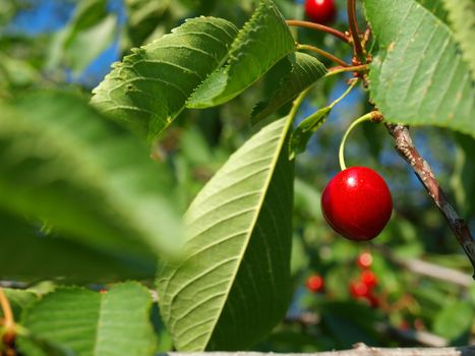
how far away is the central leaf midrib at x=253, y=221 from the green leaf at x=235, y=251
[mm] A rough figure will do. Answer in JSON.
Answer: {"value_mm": 11}
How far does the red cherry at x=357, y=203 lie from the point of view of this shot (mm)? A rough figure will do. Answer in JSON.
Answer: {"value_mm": 289}
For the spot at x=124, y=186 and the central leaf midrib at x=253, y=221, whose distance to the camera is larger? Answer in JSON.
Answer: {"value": "central leaf midrib at x=253, y=221"}
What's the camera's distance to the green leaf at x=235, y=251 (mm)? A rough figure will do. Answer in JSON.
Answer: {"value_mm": 313}
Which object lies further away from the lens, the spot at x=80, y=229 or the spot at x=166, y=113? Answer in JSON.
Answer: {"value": "spot at x=166, y=113"}
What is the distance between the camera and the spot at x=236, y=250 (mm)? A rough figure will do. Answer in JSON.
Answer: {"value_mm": 313}
